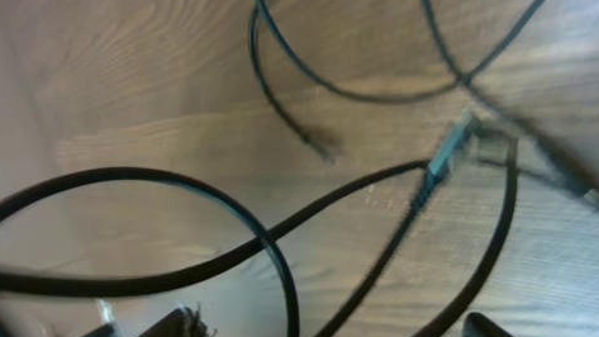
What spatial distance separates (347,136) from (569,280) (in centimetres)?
18.2

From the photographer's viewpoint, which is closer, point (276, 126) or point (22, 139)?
point (276, 126)

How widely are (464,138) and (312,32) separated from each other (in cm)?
14.3

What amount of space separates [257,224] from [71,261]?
571mm

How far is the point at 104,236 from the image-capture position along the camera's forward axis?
2.477 ft

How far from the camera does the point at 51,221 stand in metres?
0.810

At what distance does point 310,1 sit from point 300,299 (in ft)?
0.928

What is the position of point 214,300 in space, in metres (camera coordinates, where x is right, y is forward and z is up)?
(-0.111, 0.548, -0.175)

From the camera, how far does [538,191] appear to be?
0.236 m

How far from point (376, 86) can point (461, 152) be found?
0.077 m

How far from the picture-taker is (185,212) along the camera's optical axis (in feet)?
1.745

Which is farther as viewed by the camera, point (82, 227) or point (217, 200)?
point (82, 227)

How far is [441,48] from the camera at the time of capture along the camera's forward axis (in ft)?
0.835

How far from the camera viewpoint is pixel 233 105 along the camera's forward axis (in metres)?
0.408

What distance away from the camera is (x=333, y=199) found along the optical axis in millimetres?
353

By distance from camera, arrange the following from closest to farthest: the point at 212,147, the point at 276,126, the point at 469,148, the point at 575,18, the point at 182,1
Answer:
the point at 575,18 → the point at 469,148 → the point at 276,126 → the point at 182,1 → the point at 212,147

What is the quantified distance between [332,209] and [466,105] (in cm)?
15.0

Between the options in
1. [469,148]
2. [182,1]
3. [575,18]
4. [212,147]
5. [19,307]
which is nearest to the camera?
[575,18]

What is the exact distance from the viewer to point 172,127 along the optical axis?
19.51 inches

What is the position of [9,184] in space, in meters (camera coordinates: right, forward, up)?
(-0.511, 0.771, -0.029)

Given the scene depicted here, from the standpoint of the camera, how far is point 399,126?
0.950ft

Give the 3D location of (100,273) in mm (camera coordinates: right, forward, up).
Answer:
(-383, 825, -203)

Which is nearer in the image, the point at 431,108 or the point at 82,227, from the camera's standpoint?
the point at 431,108
